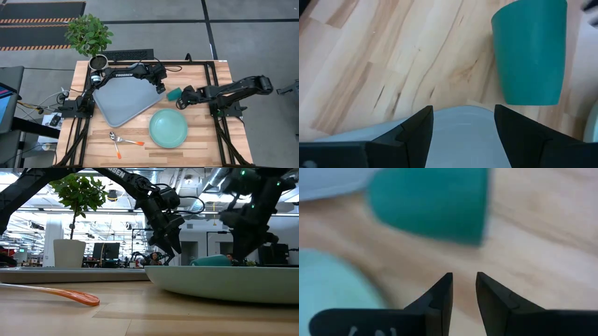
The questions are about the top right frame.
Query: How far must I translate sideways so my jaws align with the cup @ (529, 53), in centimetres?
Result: Right by 6.1 cm.
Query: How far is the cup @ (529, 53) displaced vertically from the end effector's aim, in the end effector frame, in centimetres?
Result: Up by 3.7 cm.
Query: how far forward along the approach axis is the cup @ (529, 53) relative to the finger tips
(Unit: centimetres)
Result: Approximately 4.0 cm.
